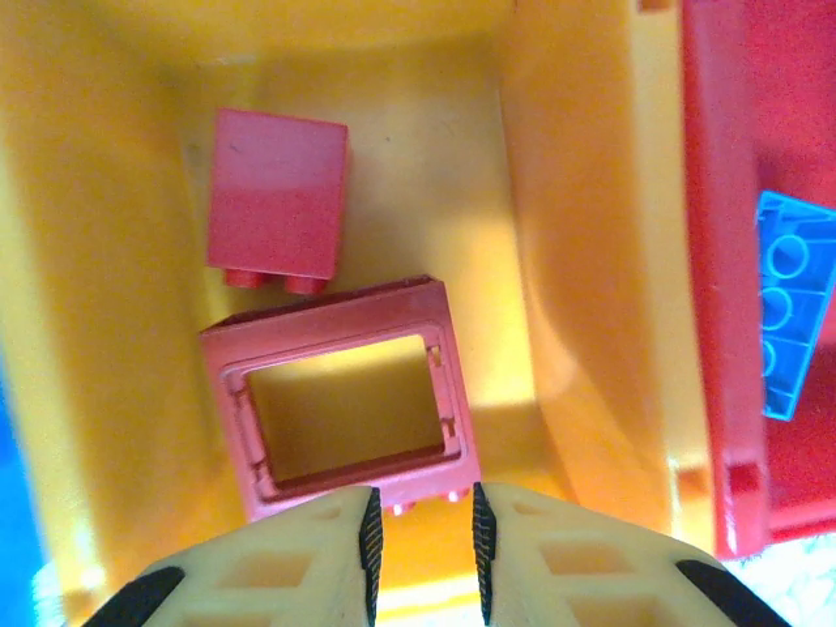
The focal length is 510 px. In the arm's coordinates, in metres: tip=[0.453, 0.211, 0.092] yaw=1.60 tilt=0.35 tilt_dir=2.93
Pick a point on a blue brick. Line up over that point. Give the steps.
Blue brick: pixel (797, 229)
Spot straight below the gripper: (405, 404)
Error right in the image ≈ 0.117 m
Error up in the image ≈ 0.053 m
Image right, in the arm's axes = (cos(yaw), sin(yaw)) = (cos(1.60), sin(1.60)) = (-0.029, 1.000)
Image up, in the arm's axes = (-sin(yaw), cos(yaw)) = (-1.000, -0.029)
Move = error right × image right + error up × image up = 0.117 × (-0.029, 1.000) + 0.053 × (-1.000, -0.029) = (-0.056, 0.115) m
Goal = tip + move = (0.453, 0.211) + (-0.056, 0.115) = (0.397, 0.326) m
Distance to move = √((-0.056)² + 0.115²) = 0.128 m
Lined up before moving (within 0.02 m)? 0.128 ≥ 0.02, so no
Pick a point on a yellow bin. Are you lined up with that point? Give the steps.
Yellow bin: pixel (515, 124)
Spot straight below the gripper: (405, 404)
Error right in the image ≈ 0.033 m
Error up in the image ≈ 0.084 m
Image right, in the arm's axes = (cos(yaw), sin(yaw)) = (cos(1.60), sin(1.60)) = (-0.029, 1.000)
Image up, in the arm's axes = (-sin(yaw), cos(yaw)) = (-1.000, -0.029)
Move = error right × image right + error up × image up = 0.033 × (-0.029, 1.000) + 0.084 × (-1.000, -0.029) = (-0.085, 0.031) m
Goal = tip + move = (0.453, 0.211) + (-0.085, 0.031) = (0.368, 0.242) m
Distance to move = √((-0.085)² + 0.031²) = 0.090 m
Lined up (within 0.02 m)? 0.090 ≥ 0.02, so no
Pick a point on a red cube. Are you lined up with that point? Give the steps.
Red cube: pixel (280, 166)
Spot straight below the gripper: (405, 404)
Error right in the image ≈ -0.031 m
Error up in the image ≈ 0.069 m
Image right, in the arm's axes = (cos(yaw), sin(yaw)) = (cos(1.60), sin(1.60)) = (-0.029, 1.000)
Image up, in the arm's axes = (-sin(yaw), cos(yaw)) = (-1.000, -0.029)
Move = error right × image right + error up × image up = -0.031 × (-0.029, 1.000) + 0.069 × (-1.000, -0.029) = (-0.068, -0.033) m
Goal = tip + move = (0.453, 0.211) + (-0.068, -0.033) = (0.385, 0.178) m
Distance to move = √((-0.068)² + (-0.033)²) = 0.076 m
Lined up (within 0.02 m)? 0.076 ≥ 0.02, so no
